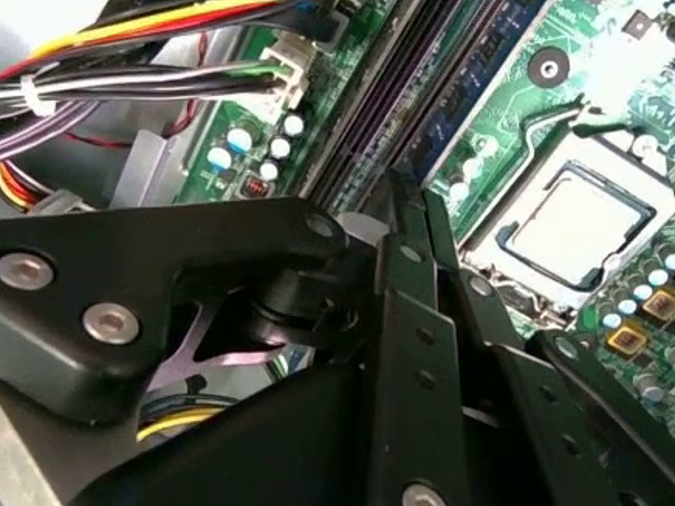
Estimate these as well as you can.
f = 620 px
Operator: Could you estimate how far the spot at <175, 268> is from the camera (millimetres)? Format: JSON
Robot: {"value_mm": 90}
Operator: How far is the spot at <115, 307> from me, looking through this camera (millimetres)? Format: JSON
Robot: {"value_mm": 78}
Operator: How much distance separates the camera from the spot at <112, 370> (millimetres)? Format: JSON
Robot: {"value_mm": 71}
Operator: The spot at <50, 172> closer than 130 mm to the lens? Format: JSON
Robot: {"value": false}
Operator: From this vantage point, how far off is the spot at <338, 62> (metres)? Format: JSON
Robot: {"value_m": 0.183}
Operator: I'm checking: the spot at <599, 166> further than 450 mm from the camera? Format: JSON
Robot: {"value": false}
